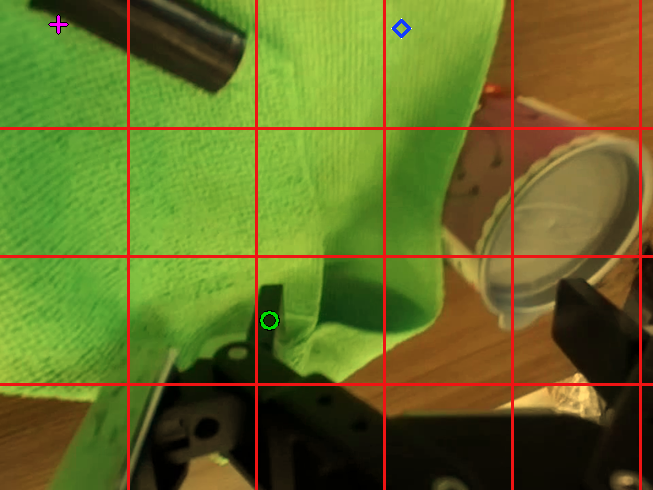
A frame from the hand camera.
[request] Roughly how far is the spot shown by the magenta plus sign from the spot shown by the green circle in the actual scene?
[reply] 8.8cm.
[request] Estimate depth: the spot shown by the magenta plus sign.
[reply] 12.1cm.
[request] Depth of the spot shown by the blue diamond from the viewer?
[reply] 15.5cm.
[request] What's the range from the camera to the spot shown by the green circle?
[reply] 13.0cm.
